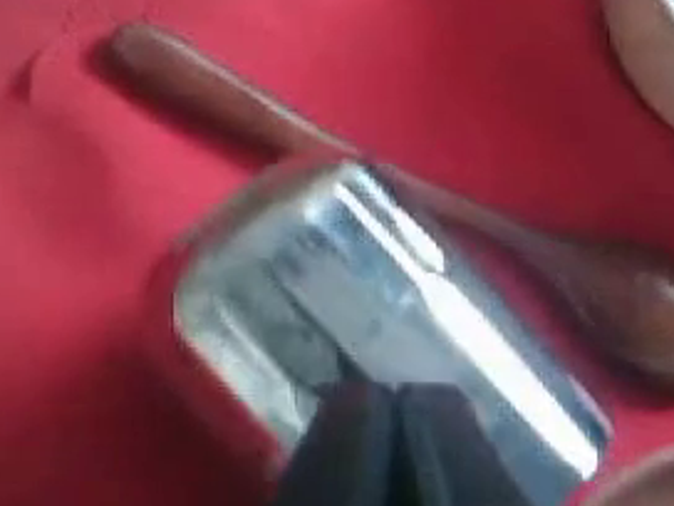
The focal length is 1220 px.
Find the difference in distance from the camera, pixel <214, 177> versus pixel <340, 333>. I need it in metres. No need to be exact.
Roughly 0.06 meters.

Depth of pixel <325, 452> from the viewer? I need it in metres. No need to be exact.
Roughly 0.10 meters.

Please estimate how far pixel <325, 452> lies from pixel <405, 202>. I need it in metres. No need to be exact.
Roughly 0.14 meters.

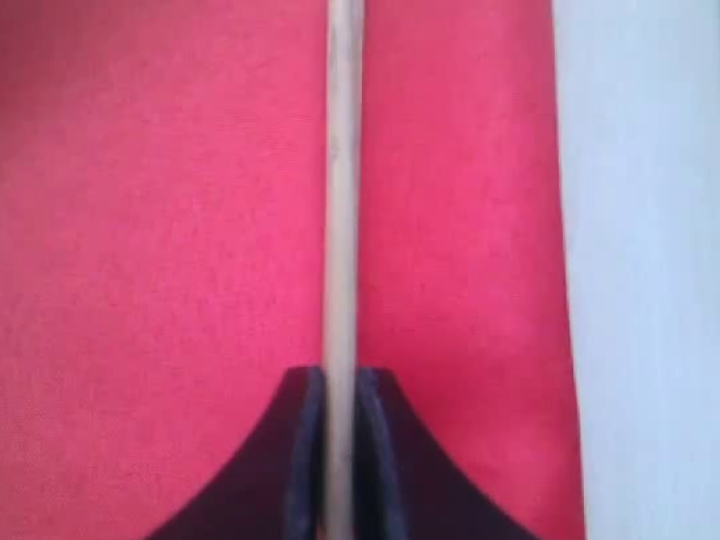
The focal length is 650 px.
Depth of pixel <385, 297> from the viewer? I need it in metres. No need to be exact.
Roughly 0.14 meters.

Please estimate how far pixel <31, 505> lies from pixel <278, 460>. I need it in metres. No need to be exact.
Roughly 0.07 meters.

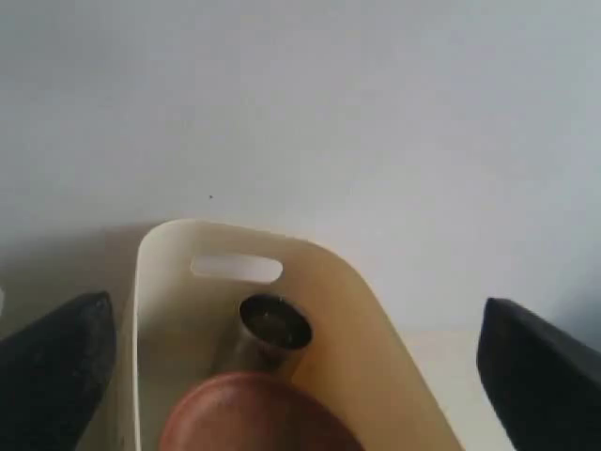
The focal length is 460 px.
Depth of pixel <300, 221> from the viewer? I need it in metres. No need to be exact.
Roughly 0.38 meters.

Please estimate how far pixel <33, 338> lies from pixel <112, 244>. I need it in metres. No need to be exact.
Roughly 0.25 meters.

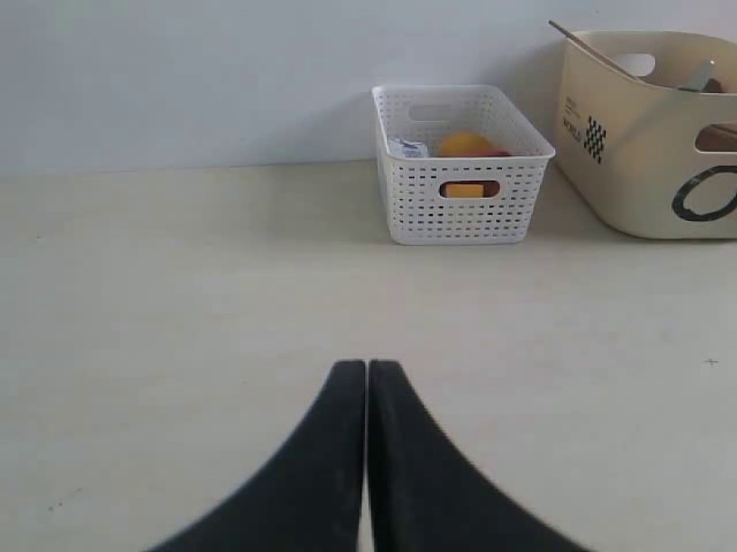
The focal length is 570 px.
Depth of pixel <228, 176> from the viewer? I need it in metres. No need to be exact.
Roughly 0.65 meters.

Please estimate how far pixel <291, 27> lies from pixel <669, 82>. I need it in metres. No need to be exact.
Roughly 0.45 meters.

